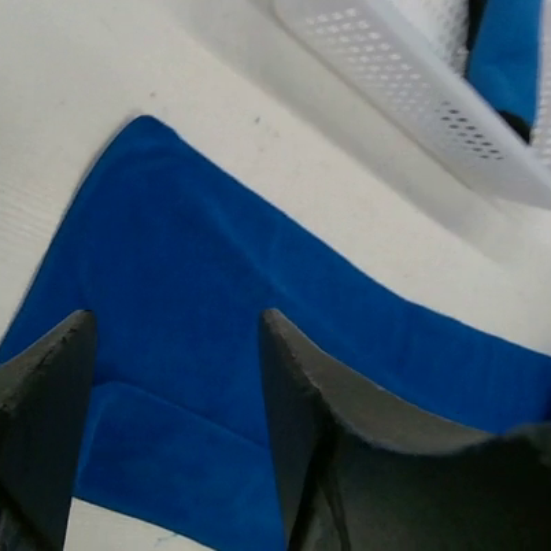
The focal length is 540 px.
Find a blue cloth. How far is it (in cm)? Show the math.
Position in the image: (505, 56)
Edges: (474, 43), (539, 46)
Apparent size = sqrt((539 - 474)^2 + (46 - 43)^2) = 65 px
Physical size ≈ 5.3 cm
Depth = focal length * physical size / apparent size = 540 * 5.3 / 65 = 44.0 cm
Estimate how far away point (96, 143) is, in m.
0.300
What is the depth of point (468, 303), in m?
0.482
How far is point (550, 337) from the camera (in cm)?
55.8
